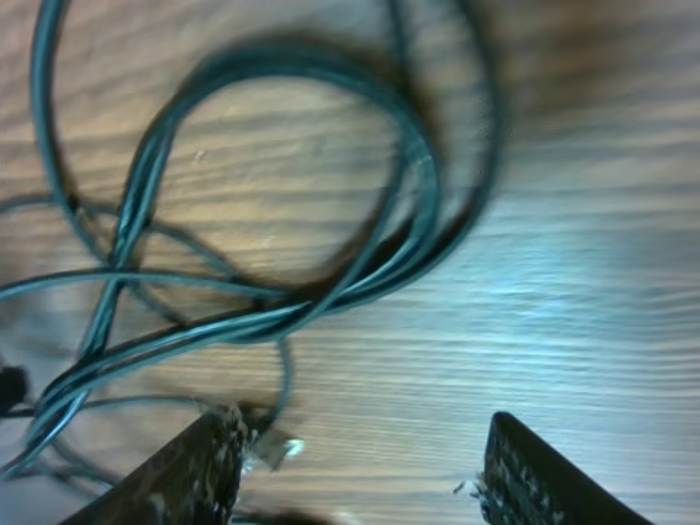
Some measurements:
Prompt: Hey, which is nearer the camera, the point at (82, 410) or the point at (73, 69)? Use a full sentence.
Response: Looking at the point at (82, 410) and the point at (73, 69), the camera sits closer to the point at (73, 69).

Prompt: Hey, which is nearer the camera, the point at (292, 91) or the point at (375, 473)? Use a full sentence.
Response: Looking at the point at (292, 91) and the point at (375, 473), the camera sits closer to the point at (292, 91).

Prompt: Hey, which is nearer the camera, the point at (572, 209) or the point at (286, 479)? Use a full sentence.
Response: Looking at the point at (572, 209) and the point at (286, 479), the camera sits closer to the point at (572, 209).

